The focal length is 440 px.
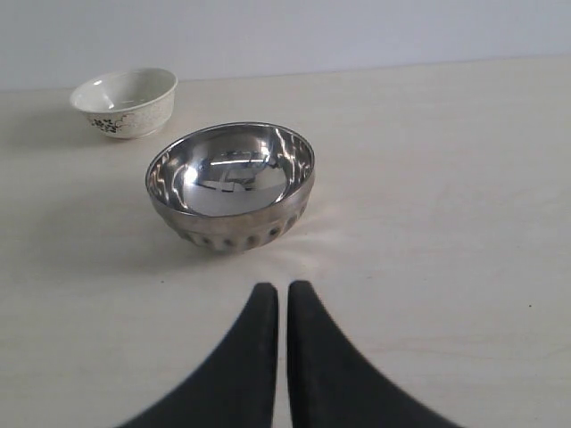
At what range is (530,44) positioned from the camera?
0.628m

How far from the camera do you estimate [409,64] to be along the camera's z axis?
649mm

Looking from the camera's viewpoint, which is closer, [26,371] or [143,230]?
[26,371]

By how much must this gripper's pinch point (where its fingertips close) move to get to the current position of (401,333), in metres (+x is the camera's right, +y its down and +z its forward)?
(0.078, 0.060, 0.175)

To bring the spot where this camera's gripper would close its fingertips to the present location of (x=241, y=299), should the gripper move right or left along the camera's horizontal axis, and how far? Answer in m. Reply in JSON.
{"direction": "left", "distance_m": 0.032}

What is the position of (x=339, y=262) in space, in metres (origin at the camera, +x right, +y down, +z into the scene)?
(0.044, 0.053, 0.350)

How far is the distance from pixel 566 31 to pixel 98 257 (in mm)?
664

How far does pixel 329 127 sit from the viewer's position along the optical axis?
1.718 ft

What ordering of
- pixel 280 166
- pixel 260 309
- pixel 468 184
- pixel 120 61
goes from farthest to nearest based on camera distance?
pixel 120 61
pixel 468 184
pixel 280 166
pixel 260 309

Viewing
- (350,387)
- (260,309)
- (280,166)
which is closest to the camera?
(350,387)

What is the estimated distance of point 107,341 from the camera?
1.013 feet

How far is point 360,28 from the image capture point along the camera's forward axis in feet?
2.032

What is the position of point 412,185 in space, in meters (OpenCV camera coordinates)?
(0.122, -0.010, 0.421)

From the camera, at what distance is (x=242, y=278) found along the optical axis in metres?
0.344

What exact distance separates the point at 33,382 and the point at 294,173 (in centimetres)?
23.3

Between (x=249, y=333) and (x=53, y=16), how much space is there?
67.3 centimetres

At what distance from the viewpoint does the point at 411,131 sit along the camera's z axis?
1.638 ft

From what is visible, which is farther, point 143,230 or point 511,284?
point 143,230

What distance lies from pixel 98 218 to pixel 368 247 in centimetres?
25.2

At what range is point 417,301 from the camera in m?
0.314

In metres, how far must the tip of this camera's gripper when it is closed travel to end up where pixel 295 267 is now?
0.230

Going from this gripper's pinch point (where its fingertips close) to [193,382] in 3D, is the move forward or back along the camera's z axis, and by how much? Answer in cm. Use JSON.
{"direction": "back", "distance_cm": 4.9}

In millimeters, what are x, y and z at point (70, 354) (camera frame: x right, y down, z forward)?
(-146, 108, 303)

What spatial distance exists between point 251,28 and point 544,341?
0.518 m

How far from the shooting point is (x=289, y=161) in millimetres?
369

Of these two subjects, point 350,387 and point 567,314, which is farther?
point 567,314
